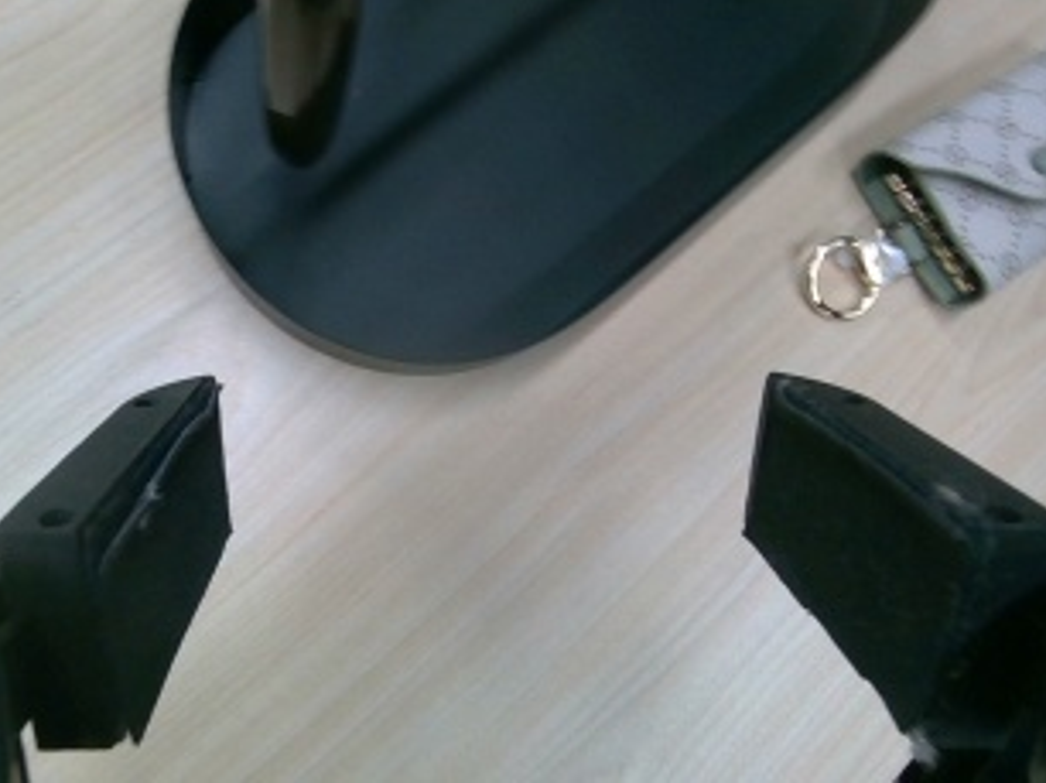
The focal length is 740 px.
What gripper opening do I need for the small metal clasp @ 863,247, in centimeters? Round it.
The small metal clasp @ 863,247: about 3 cm.
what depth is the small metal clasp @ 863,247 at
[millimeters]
I'd estimate 258 mm.
